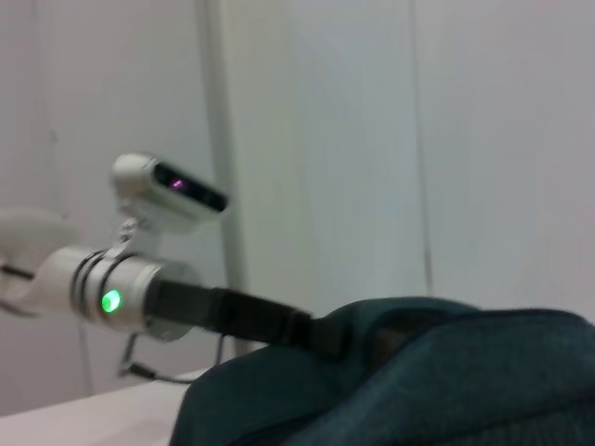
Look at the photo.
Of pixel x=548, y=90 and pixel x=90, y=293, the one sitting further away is pixel x=548, y=90.
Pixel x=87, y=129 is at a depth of 1307mm.
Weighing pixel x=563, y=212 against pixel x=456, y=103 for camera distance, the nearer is pixel x=563, y=212.
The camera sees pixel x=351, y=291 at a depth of 880mm.
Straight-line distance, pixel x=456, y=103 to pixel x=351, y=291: 365mm.
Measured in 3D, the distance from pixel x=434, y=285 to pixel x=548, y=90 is 274mm.
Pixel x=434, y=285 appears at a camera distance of 694mm.
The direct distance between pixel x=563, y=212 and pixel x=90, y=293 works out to 406mm.
